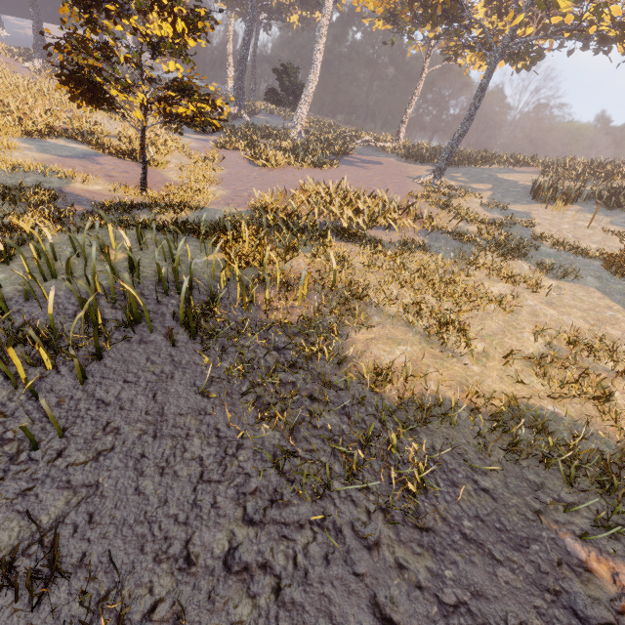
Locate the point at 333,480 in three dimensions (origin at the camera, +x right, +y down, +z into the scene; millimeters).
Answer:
(265, 2124, 3939)

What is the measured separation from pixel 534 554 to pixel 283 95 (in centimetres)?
3945

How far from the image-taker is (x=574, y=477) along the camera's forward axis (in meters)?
4.13

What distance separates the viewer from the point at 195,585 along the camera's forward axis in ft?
9.75

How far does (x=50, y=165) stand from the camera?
44.1 ft

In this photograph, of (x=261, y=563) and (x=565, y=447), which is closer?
(x=261, y=563)

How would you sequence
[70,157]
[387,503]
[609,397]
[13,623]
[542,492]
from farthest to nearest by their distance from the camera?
[70,157]
[609,397]
[542,492]
[387,503]
[13,623]

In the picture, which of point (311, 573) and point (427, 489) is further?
point (427, 489)

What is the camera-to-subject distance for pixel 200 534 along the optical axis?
130 inches

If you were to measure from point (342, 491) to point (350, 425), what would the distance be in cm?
99

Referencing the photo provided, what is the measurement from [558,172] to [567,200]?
32.1 ft

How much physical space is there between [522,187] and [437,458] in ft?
76.2

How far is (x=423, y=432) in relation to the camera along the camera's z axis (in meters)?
4.69

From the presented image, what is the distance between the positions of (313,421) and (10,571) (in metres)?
3.40

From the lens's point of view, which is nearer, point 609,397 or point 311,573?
point 311,573

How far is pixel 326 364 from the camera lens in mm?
5605

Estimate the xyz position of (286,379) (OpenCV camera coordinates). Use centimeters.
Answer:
(-44, 113, 529)

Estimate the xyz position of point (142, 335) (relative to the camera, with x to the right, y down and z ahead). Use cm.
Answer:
(-315, 42, 578)

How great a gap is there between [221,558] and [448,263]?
9301 millimetres

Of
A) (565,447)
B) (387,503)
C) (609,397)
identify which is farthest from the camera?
(609,397)

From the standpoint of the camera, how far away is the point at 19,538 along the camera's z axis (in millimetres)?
3109

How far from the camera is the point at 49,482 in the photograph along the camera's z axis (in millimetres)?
3557

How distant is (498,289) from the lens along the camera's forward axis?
898cm
